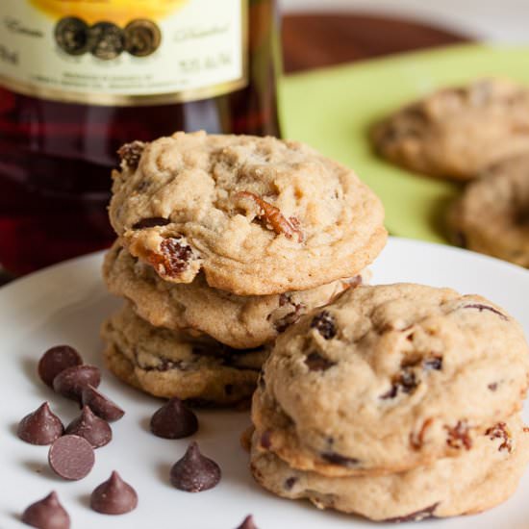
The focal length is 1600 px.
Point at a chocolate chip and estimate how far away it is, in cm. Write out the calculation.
Position in the image: (415, 515)
Edge pixels: (382, 520), (436, 508)
Size in the image = √((436 - 382)² + (520 - 508)²) = 55 px
Real size ≈ 1.2 cm
Distance from the camera = focal length × real size / size in the image = 1600 × 1.2 / 55 = 34.9 cm
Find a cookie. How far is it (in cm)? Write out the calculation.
Position in the image: (244, 213)
Edge pixels: (113, 195), (385, 234)
Size in the image = √((385 - 113)² + (234 - 195)²) = 275 px
Real size ≈ 6.4 cm
Distance from the camera = focal length × real size / size in the image = 1600 × 6.4 / 275 = 37.2 cm
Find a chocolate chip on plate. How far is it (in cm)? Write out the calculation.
Position in the image: (194, 471)
Edge pixels: (171, 470), (219, 472)
Size in the image = √((219 - 171)² + (472 - 470)²) = 48 px
Real size ≈ 1.1 cm
Distance from the camera = focal length × real size / size in the image = 1600 × 1.1 / 48 = 36.7 cm
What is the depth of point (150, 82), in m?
0.48
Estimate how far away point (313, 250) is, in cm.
36.5
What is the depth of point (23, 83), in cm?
49.0
